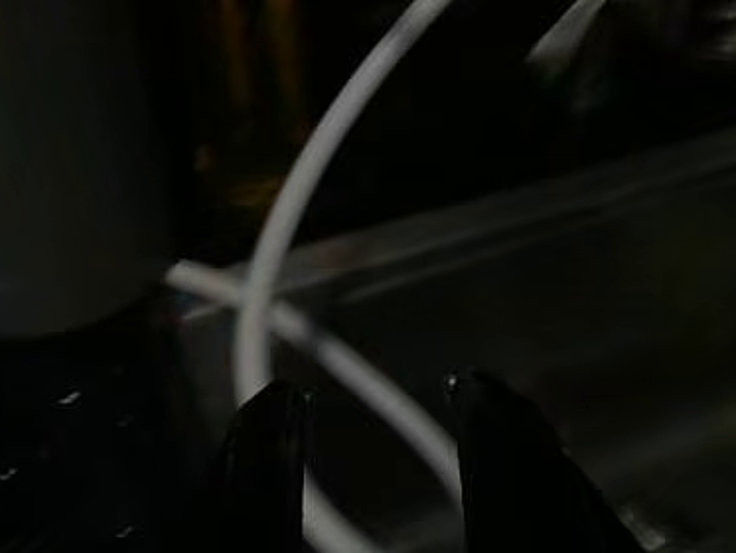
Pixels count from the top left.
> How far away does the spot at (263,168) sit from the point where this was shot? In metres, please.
approx. 0.401 m
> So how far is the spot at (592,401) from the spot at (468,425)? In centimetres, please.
approx. 43.5 cm
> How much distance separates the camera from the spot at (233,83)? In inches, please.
approx. 14.8 in
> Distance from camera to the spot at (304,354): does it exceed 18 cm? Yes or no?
yes
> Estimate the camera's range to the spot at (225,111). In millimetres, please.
approx. 386 mm
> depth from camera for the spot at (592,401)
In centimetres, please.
approx. 50.5 cm
